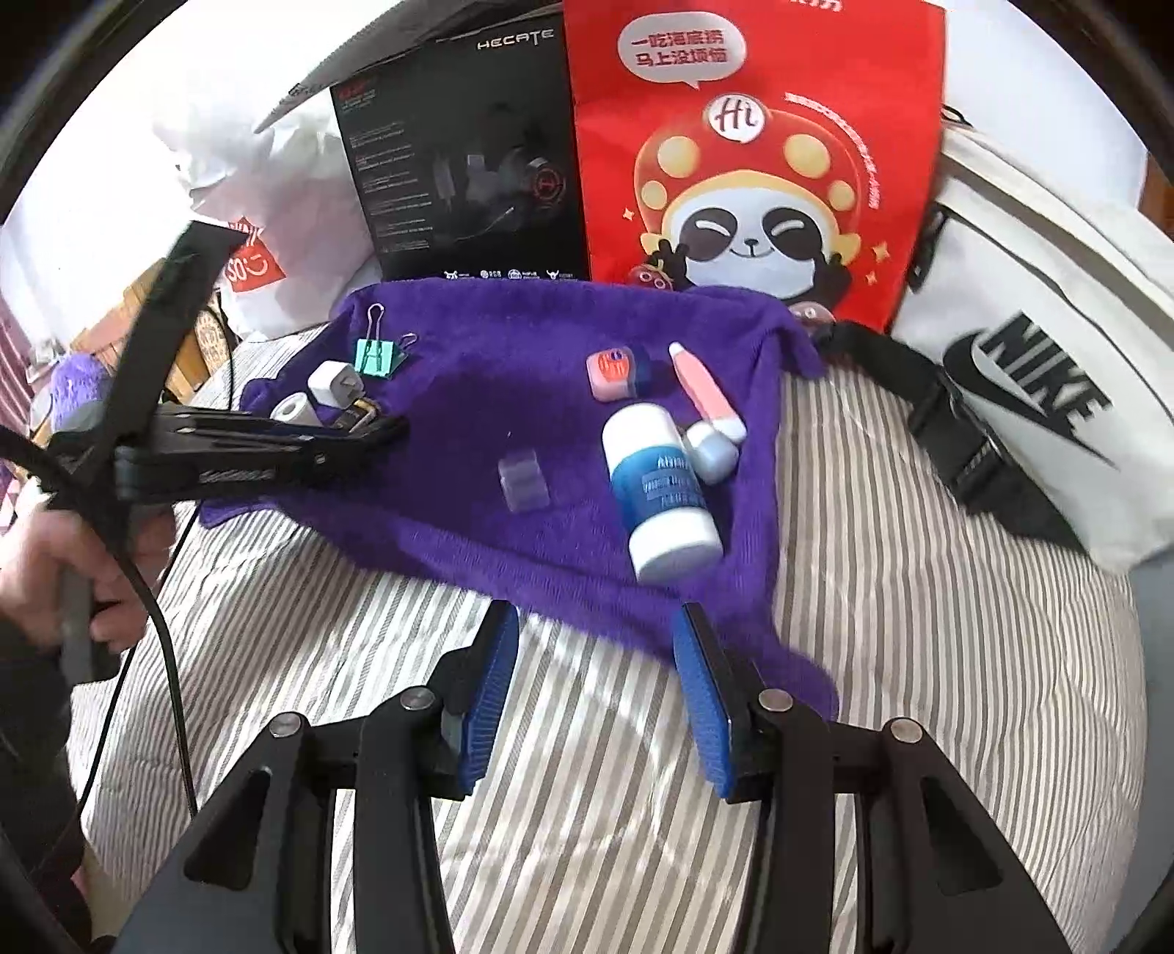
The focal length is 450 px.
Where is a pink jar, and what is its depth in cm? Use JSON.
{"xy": [613, 373], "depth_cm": 24.4}
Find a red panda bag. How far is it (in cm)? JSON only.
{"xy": [756, 162], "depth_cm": 20.4}
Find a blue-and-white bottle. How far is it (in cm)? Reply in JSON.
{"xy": [657, 485], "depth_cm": 17.7}
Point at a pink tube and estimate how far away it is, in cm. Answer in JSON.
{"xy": [709, 397], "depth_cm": 23.7}
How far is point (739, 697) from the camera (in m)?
0.079
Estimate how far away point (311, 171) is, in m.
0.256
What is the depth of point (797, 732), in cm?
6.8
